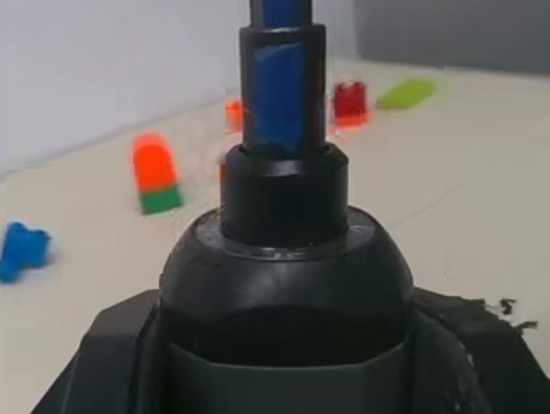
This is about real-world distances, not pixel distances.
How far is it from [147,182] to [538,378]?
1.476 ft

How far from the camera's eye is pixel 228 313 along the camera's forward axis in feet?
0.261

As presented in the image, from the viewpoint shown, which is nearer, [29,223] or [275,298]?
[275,298]

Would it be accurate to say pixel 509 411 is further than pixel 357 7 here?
No

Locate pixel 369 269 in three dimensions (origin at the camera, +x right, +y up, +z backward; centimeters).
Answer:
(1.1, -0.8, -8.2)

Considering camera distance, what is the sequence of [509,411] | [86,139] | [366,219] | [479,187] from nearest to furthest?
[509,411] → [366,219] → [479,187] → [86,139]

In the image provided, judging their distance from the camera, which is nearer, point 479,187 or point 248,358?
point 248,358

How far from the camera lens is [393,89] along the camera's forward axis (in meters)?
0.706

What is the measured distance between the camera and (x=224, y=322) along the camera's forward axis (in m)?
0.079

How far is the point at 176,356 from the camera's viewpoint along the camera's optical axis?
8.4 cm

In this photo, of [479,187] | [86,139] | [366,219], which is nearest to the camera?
[366,219]

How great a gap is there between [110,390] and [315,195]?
3.3cm

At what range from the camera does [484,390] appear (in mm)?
69

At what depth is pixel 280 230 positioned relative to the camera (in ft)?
0.269

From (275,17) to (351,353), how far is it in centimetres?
4.0

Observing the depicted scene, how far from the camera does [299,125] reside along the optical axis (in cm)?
8.2

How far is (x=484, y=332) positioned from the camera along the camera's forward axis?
78 millimetres

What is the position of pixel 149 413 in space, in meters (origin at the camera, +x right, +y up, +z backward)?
(-0.014, -0.023, -0.074)

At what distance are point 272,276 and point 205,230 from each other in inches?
0.55

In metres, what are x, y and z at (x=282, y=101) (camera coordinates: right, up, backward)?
(0.001, 0.012, -0.081)

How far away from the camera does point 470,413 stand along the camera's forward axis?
2.77 inches

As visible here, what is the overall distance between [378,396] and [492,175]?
422mm

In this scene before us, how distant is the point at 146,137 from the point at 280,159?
18.37 inches
